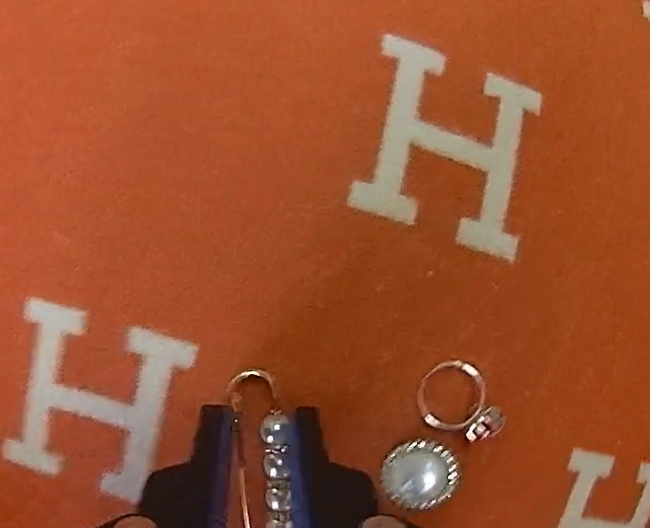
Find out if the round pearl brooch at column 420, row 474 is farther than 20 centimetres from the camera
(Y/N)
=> N.
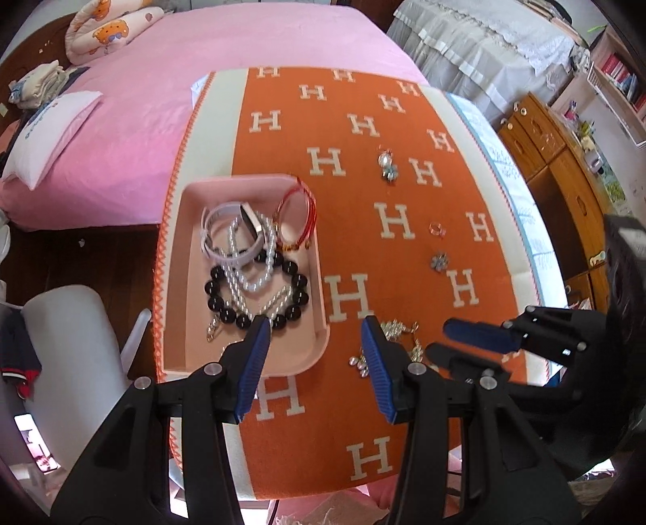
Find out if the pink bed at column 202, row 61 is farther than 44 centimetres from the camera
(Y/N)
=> Y.
